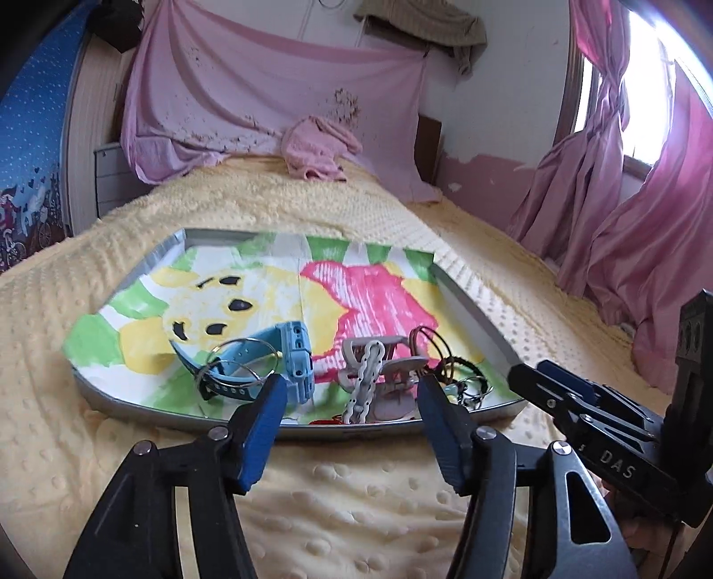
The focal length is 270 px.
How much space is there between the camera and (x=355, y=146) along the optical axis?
1.076 m

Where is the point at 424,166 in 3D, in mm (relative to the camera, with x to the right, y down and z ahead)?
(461, -920, 1539)

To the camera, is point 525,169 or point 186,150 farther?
point 525,169

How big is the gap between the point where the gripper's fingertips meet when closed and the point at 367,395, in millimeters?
36

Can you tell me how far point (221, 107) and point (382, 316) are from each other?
1306 millimetres

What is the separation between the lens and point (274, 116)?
106.9 centimetres

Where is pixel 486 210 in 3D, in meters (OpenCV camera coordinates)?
(0.696, -0.517, 1.231)

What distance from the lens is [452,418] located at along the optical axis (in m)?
0.080

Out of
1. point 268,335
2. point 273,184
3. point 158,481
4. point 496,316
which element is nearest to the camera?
point 158,481

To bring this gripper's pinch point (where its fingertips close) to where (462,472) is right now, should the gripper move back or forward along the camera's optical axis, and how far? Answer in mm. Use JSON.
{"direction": "back", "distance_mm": 70}

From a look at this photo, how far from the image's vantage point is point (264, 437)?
0.081 m

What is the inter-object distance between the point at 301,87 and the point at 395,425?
1624 mm

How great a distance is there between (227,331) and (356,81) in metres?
1.656

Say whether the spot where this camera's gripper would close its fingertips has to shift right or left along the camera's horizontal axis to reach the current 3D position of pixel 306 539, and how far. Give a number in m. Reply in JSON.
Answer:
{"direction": "left", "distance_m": 0.022}

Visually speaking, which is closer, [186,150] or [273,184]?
[273,184]

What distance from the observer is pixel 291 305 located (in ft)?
0.869

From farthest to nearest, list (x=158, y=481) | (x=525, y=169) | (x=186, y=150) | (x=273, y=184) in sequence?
(x=525, y=169) > (x=186, y=150) > (x=273, y=184) > (x=158, y=481)

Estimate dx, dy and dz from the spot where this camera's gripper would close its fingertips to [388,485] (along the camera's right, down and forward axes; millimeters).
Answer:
(21, 67, 5)

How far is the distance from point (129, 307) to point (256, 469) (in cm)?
19.8

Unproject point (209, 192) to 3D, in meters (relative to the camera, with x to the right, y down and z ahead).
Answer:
(-0.356, -0.296, 0.571)

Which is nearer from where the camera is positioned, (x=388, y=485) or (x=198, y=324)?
(x=388, y=485)

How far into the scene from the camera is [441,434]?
0.264 ft

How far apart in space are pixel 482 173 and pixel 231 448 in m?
1.591

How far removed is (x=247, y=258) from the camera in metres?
0.310

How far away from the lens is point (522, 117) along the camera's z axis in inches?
35.27

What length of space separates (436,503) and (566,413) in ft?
0.300

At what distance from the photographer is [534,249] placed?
2.864 feet
